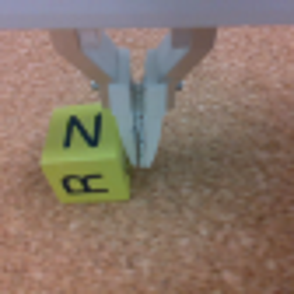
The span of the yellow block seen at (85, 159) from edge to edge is 0.038m.
